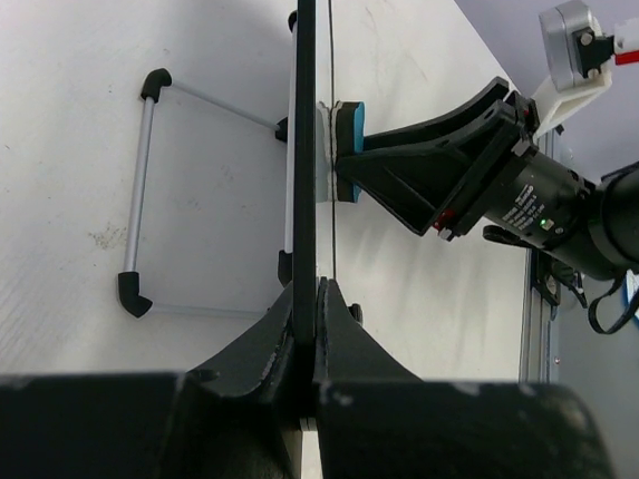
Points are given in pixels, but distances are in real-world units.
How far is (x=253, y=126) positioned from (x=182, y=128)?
0.061m

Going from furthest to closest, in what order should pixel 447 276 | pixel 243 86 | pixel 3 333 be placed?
pixel 447 276
pixel 243 86
pixel 3 333

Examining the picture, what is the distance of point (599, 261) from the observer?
289 mm

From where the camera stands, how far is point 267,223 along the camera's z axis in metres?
0.323

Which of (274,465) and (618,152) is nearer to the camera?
(274,465)

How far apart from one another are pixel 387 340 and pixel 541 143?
57.7 centimetres

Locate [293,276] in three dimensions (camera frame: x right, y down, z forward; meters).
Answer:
(-0.006, 0.009, 0.107)

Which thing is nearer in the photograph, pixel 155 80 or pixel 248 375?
pixel 248 375

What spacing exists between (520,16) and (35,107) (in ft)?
2.396

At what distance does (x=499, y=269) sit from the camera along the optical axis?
1.752ft

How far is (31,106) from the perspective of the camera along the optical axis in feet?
0.790

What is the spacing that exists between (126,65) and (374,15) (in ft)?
1.063

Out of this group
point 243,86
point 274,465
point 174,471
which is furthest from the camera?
point 243,86

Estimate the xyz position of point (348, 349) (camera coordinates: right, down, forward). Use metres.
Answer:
(0.006, 0.022, 0.088)

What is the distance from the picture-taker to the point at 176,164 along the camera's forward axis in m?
0.289

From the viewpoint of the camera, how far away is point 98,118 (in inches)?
10.36

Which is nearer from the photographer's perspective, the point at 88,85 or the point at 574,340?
the point at 88,85

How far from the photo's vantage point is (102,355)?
23.0 centimetres

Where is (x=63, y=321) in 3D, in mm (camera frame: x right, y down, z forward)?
(-130, 42, 223)

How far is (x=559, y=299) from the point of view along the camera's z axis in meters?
0.615

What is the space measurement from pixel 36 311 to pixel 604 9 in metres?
0.826

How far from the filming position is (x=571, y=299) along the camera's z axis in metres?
0.657

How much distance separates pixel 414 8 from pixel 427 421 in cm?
64.1
